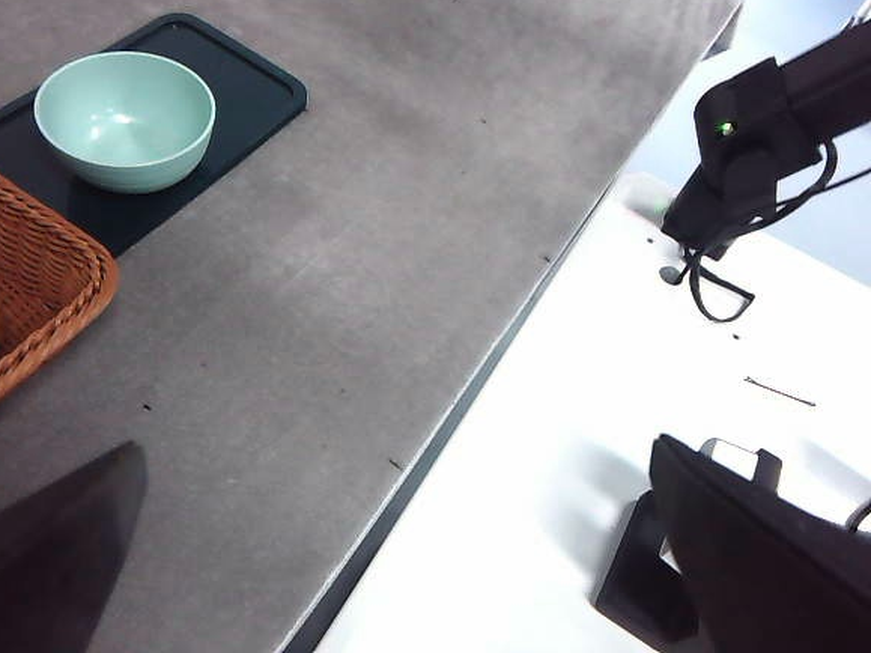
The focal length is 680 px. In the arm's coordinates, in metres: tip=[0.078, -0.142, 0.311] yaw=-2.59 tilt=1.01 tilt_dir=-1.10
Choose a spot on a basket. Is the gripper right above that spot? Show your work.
Basket: pixel (29, 256)
Where the gripper would land: below the picture
Gap right in the picture ≈ -0.205 m
Gap up in the picture ≈ 0.230 m
Picture right, in the arm's axes = (cos(yaw), sin(yaw)) = (cos(-2.59), sin(-2.59)) = (-0.852, -0.524)
Picture up, in the arm's axes = (-sin(yaw), cos(yaw)) = (0.524, -0.852)
Move = gap right × picture right + gap up × picture up = -0.205 × (-0.852, -0.524) + 0.230 × (0.524, -0.852) = (0.295, -0.089) m
New position = tip + move = (0.078, -0.142) + (0.295, -0.089) = (0.373, -0.231) m
Length of the move = √(0.295² + (-0.089)²) = 0.308 m
Lined up (within 0.02 m)? 0.308 ≥ 0.02, so no
